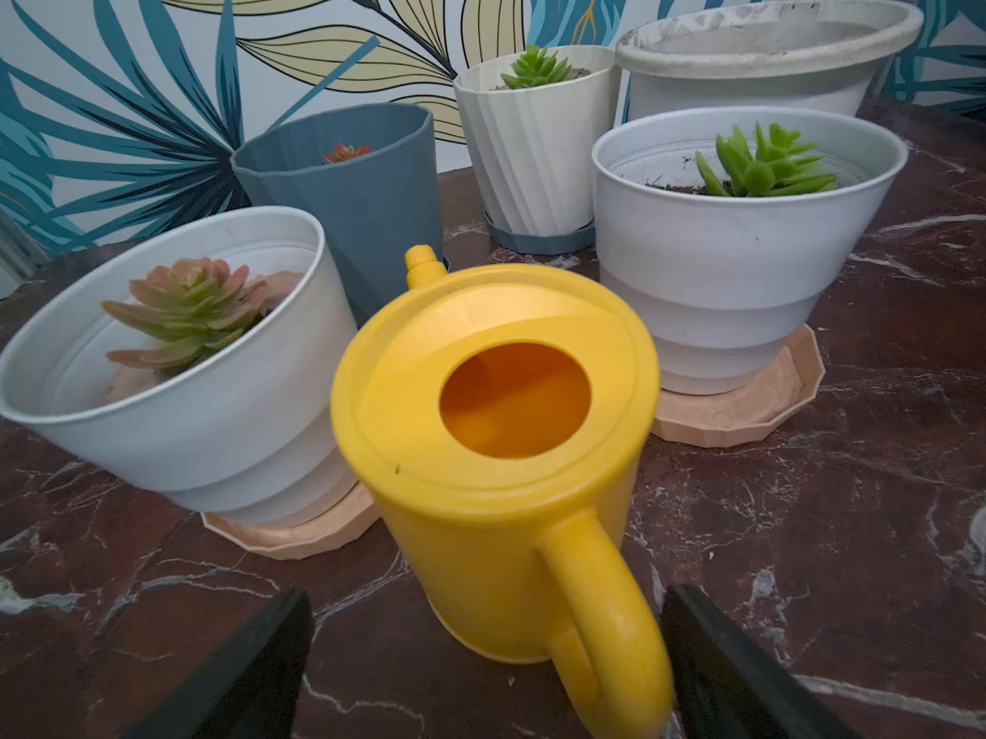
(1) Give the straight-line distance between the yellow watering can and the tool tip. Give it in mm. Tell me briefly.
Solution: roughly 30mm
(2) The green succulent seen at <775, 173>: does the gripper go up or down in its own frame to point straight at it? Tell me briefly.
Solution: Move the gripper up.
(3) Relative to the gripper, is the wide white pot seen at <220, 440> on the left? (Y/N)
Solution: Y.
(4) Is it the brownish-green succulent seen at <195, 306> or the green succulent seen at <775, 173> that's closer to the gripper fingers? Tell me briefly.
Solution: Nearer: the brownish-green succulent
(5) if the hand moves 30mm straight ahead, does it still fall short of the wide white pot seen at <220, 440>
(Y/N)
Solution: Y.
